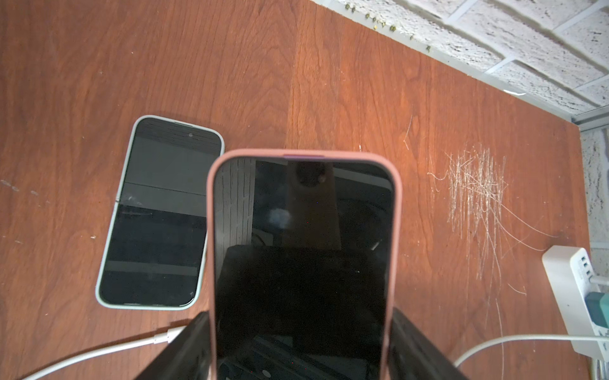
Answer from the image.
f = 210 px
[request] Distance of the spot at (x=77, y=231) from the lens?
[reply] 17.0 cm
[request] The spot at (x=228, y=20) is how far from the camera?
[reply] 22.7 cm
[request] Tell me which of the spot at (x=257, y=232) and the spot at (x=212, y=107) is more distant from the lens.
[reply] the spot at (x=212, y=107)
